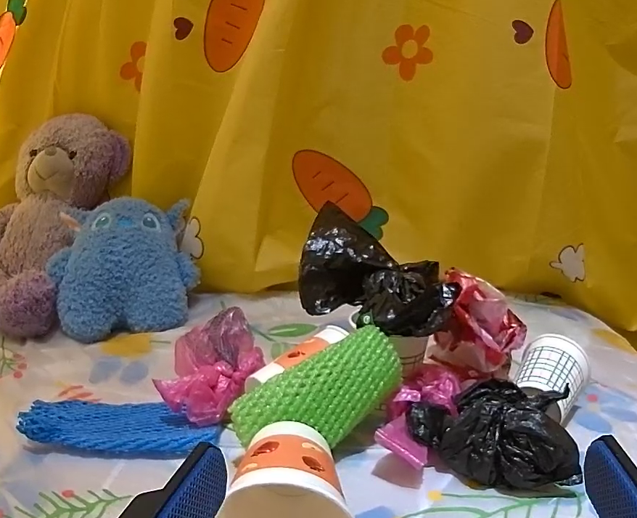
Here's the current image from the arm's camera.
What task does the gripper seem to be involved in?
It seems to be picking up or sorting a pile of paper cups, plastic bags and foam netting.
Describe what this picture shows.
Paper cups, crumpled plastic bags and foam netting lie on a patterned cloth, with two plush toys and a yellow carrot-print curtain behind them.
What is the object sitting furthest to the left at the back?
A purplish-brown teddy bear
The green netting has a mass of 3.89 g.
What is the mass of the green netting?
3.89 g
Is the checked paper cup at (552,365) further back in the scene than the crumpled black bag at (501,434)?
yes
